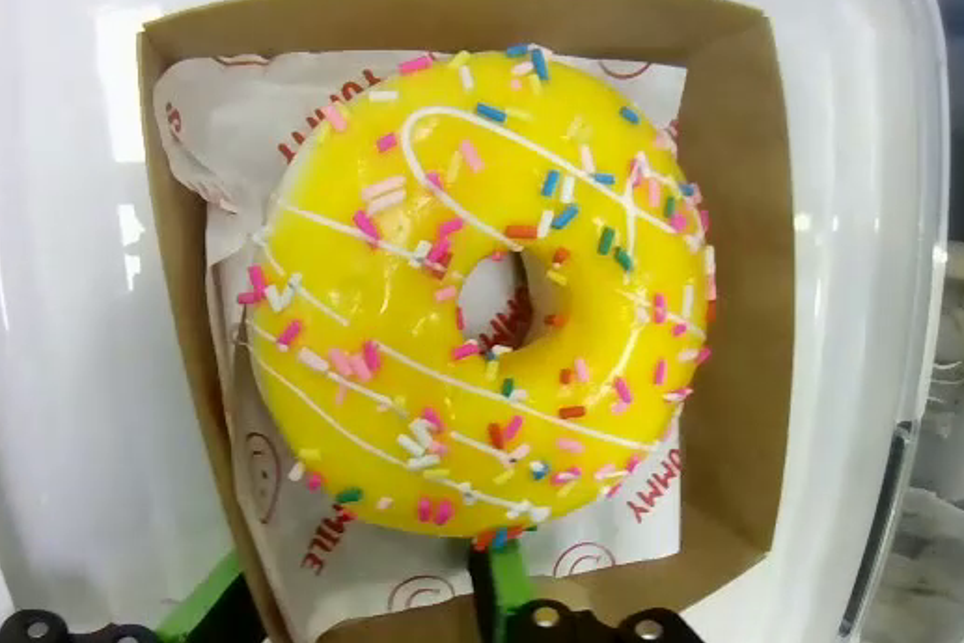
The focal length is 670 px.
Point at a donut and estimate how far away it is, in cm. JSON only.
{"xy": [437, 431], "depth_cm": 11.0}
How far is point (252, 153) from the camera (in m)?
0.12
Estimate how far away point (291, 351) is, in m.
0.11
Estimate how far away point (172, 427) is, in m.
0.13
